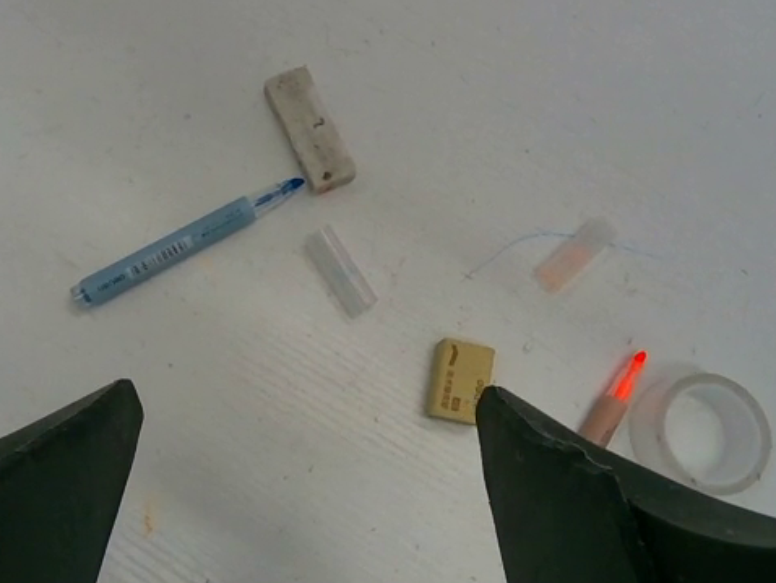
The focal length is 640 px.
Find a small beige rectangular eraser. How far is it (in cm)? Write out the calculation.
Pixel: (291, 93)
Opposite edges: (289, 140), (331, 120)
Size in the image = sqrt((331 - 289)^2 + (140 - 120)^2) = 47 px
Real size: about 2.0 cm
Depth = focal length * real size / size in the image = 640 * 2.0 / 47 = 27.2 cm
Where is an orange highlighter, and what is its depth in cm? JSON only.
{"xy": [604, 418], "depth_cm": 26.4}
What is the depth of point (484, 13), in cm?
30.3
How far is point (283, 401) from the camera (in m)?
0.261
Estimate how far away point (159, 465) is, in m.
0.252
